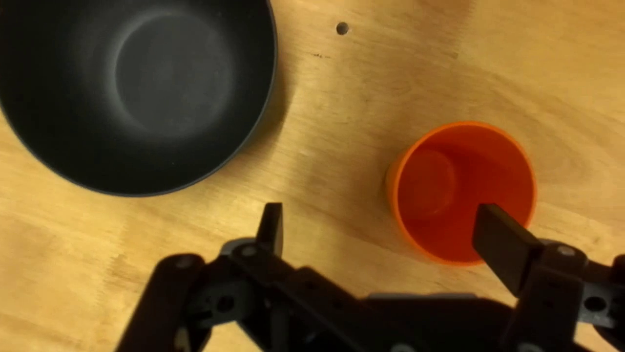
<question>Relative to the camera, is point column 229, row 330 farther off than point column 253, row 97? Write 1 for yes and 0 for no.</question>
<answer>1</answer>
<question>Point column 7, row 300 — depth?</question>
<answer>around 289 mm</answer>
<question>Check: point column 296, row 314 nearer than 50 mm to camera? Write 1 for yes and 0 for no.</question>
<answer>0</answer>
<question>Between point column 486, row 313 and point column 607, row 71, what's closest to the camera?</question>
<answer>point column 486, row 313</answer>
